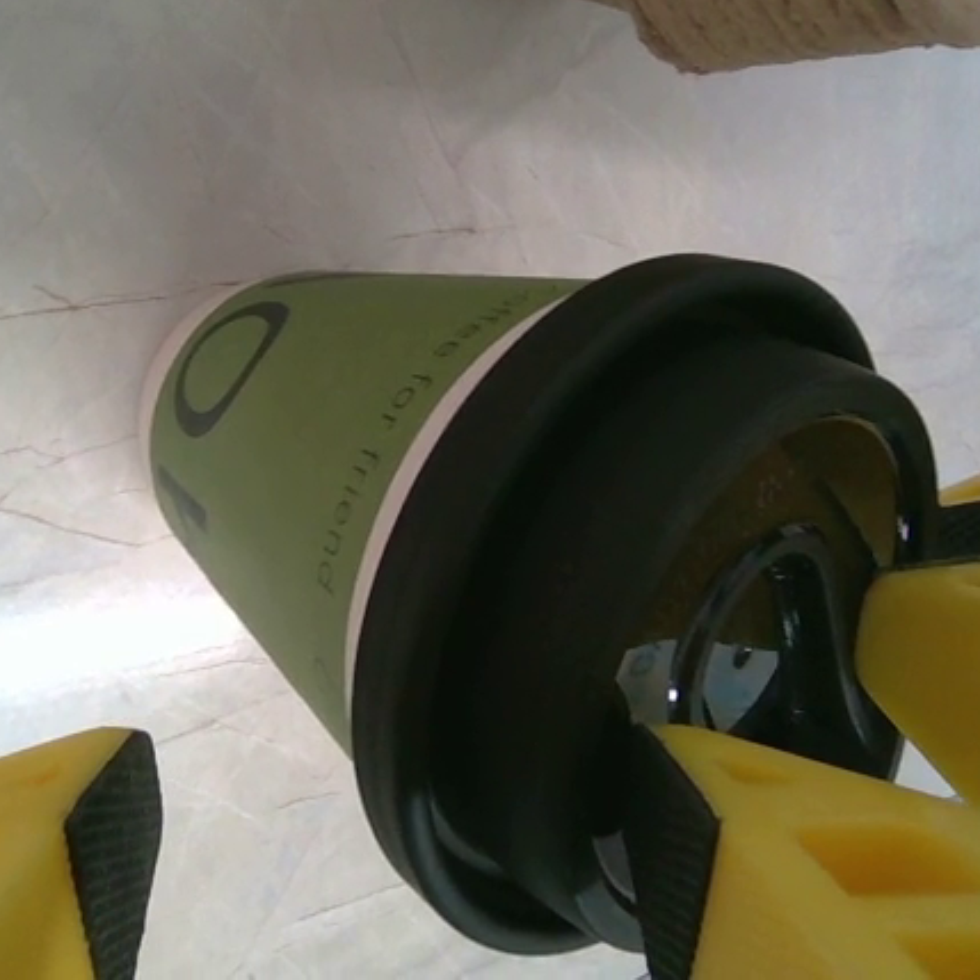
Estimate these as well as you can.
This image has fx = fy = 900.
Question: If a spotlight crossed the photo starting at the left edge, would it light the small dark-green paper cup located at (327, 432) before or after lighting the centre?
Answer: before

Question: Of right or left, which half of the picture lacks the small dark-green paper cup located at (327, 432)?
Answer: right

